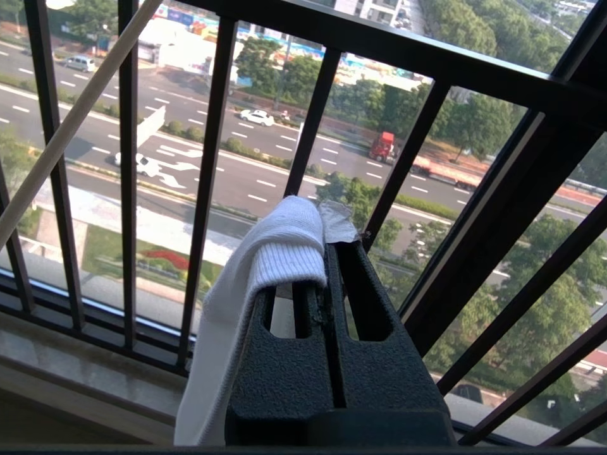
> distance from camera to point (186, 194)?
It's roughly 58.1 centimetres from the lens.
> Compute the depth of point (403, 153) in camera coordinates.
It's 48.1 centimetres away.
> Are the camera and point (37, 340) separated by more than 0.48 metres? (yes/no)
yes
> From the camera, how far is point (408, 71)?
Maybe 43.9 centimetres.
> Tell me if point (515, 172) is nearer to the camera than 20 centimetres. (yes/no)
no
